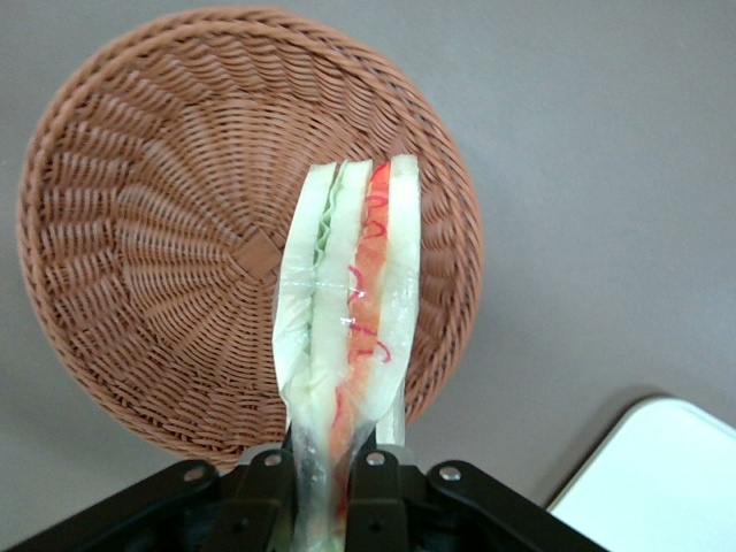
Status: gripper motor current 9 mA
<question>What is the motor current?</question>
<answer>9 mA</answer>
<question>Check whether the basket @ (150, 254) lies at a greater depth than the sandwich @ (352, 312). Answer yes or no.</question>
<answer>Yes</answer>
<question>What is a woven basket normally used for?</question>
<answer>Holding or carrying items</answer>
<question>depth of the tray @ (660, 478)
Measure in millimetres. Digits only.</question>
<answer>354</answer>
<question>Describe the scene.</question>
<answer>A black gripper holds a sandwich in clear wrapping above a round, brown woven basket. The basket sits on a plain grey surface. Part of a white object with a rounded corner shows at the lower right.</answer>
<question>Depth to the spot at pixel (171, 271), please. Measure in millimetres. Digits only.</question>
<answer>321</answer>
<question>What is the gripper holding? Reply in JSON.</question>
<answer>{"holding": "wrapped sandwich"}</answer>
